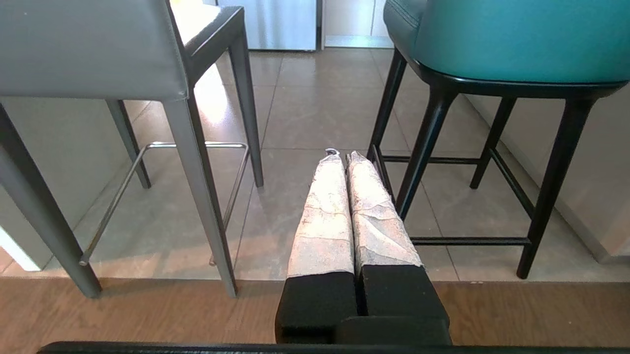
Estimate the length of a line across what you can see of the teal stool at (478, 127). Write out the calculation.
True size ≈ 46.7 cm
Edge pixels: (377, 116), (579, 139)
Size in the image = √((579 - 377)² + (139 - 116)²) = 203 px
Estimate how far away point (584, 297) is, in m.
0.812
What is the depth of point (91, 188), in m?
1.015
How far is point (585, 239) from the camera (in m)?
0.914
